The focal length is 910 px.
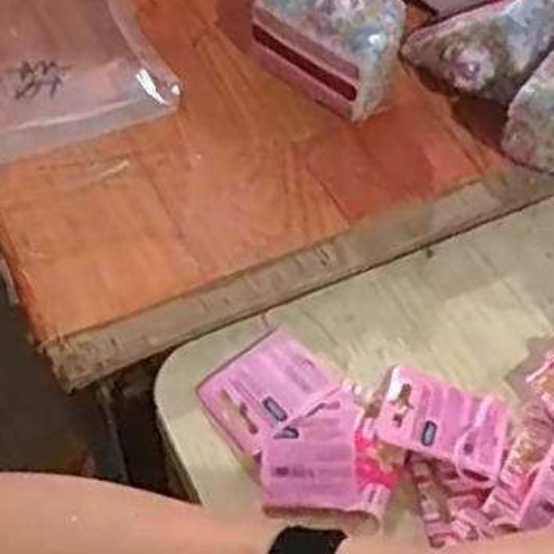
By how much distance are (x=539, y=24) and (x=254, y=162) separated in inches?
7.03

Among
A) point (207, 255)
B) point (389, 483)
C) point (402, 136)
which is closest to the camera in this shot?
point (389, 483)

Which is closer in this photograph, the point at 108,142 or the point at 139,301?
the point at 139,301

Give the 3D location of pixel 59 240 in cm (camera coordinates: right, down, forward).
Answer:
(-12.2, -2.0, 50.2)

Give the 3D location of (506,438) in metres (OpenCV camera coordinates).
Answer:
(0.110, 0.078, 0.459)

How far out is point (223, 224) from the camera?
19.87 inches

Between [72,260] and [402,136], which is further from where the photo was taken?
[402,136]

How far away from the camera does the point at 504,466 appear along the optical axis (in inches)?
17.69

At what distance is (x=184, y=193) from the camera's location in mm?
521

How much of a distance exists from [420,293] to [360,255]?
0.04m

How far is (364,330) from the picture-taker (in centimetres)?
49.5

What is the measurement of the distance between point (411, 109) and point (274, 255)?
0.455ft

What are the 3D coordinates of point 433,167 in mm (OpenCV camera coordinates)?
(90, -64, 538)

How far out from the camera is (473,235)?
20.77 inches

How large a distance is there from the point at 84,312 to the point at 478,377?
8.20 inches

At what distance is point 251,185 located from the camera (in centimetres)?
52.4

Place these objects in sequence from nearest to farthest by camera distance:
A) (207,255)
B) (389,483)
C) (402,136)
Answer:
(389,483), (207,255), (402,136)

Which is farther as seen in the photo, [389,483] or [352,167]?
[352,167]

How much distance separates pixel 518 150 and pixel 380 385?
0.16 meters

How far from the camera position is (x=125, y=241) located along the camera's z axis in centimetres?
50.7

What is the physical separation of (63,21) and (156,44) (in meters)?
0.08

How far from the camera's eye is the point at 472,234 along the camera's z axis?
20.77 inches

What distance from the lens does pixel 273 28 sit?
1.802 feet
